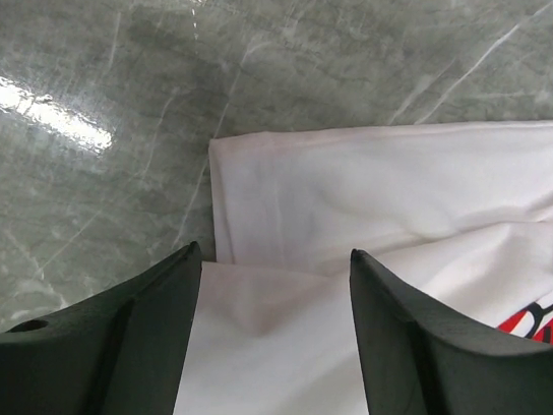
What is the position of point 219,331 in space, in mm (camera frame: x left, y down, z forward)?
(26, 57, 185)

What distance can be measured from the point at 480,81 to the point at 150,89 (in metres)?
0.153

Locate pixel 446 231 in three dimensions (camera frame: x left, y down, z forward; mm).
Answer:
(-91, 13, 208)

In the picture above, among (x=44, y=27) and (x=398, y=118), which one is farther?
(x=398, y=118)

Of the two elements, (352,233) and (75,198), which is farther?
(352,233)

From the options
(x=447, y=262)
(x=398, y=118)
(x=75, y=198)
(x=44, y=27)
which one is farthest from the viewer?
(x=447, y=262)

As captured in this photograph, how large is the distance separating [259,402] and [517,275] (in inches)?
6.35

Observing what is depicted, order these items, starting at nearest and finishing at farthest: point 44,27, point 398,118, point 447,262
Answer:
point 44,27 → point 398,118 → point 447,262

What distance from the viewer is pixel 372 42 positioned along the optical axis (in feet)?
0.561

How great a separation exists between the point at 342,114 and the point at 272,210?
5.4 centimetres

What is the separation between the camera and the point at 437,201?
0.201m

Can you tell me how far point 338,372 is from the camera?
0.683ft

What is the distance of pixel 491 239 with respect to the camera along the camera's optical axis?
0.696ft

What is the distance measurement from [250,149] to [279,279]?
65mm

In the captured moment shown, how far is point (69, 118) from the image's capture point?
0.511 feet

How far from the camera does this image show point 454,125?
19.5 centimetres

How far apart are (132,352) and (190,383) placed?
11.5 cm

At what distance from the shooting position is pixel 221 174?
0.176 m

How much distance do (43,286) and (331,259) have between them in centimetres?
13.4

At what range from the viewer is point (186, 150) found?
0.559ft

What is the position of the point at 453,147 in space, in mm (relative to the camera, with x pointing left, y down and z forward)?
(-89, -30, 197)

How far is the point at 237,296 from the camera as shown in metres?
0.187

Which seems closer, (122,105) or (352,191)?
(122,105)
